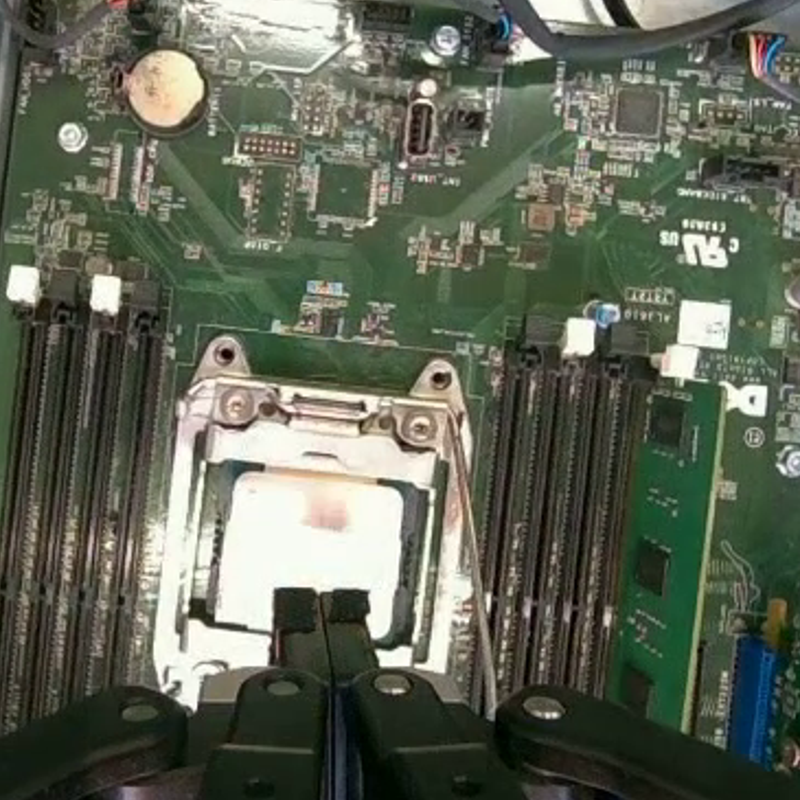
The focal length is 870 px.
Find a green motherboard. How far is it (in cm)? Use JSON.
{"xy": [654, 264], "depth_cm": 22.4}
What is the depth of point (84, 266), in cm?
22.7
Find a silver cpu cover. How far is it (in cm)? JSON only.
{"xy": [303, 487], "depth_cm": 21.6}
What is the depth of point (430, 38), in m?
0.23
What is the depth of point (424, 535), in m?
0.22
